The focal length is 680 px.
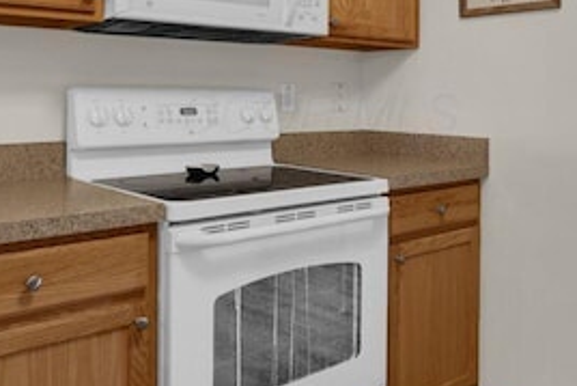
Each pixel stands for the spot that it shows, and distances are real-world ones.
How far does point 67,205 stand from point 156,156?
2.18ft

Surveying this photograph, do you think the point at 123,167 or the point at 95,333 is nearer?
the point at 95,333

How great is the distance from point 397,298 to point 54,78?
1248 mm

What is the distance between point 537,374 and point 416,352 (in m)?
0.43

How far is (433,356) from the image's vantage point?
7.56ft

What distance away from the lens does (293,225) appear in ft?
5.78

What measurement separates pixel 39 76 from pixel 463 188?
142 centimetres

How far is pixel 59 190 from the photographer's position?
1.79 metres

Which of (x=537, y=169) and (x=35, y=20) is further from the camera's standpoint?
(x=537, y=169)

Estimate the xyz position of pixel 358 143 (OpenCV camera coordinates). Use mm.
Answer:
(300, -215, 2844)

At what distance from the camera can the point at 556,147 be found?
215 centimetres

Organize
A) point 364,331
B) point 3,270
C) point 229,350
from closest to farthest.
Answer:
point 3,270 → point 229,350 → point 364,331

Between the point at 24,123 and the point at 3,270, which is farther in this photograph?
the point at 24,123

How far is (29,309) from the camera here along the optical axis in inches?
56.1

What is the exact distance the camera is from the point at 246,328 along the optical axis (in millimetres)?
1743

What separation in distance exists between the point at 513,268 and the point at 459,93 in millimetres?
648

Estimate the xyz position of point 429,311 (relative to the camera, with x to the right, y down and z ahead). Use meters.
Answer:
(0.47, 0.38, 2.27)

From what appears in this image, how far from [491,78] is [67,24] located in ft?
4.63

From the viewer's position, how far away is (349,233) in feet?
6.32

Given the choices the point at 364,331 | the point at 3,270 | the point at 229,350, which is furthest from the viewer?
the point at 364,331

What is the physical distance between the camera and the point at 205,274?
5.35 ft

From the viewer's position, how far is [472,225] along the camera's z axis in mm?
2387

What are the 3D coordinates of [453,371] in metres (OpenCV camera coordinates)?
(0.57, 0.60, 2.38)
